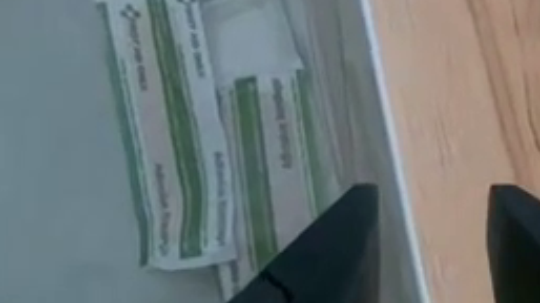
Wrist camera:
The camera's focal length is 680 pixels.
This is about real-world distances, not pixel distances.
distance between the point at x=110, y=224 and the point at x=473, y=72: 12.7cm
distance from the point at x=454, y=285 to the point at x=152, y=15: 13.0cm
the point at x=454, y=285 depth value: 21.7cm
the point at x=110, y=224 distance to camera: 22.2cm
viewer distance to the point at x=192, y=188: 22.0cm
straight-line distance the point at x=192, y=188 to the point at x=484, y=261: 9.6cm
